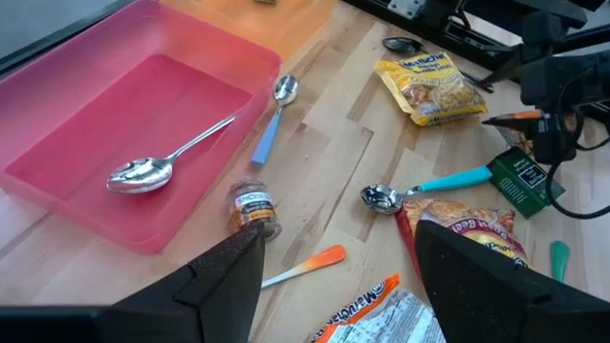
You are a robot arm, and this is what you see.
**Depth of the point at x=577, y=92 from the viewer? Roughly is fine.**
0.37 m

**Please report how much more distance separates the camera from the point at x=96, y=61 than from the point at x=25, y=293. Roughly is fine.**
0.14 m

**How far back from the lens is the point at x=263, y=75? Roughly is fine.**
0.41 m

**Tell me the distance from the camera to the point at x=430, y=140. Roughly is fine.**
0.45 m

**Less than 0.09 m between the lens and the point at x=490, y=277? Reply YES or NO.**
YES

**Find out if the point at x=410, y=326 is farther than 0.2 m from the camera
Reply YES or NO.**
YES

**How long would a straight line from the point at x=96, y=61 to the point at x=490, y=277 be? Roughly is fine.**
0.46 m

**How far is it from the point at x=263, y=75 over to the point at x=430, y=140? Roughly is fine.**
0.24 m

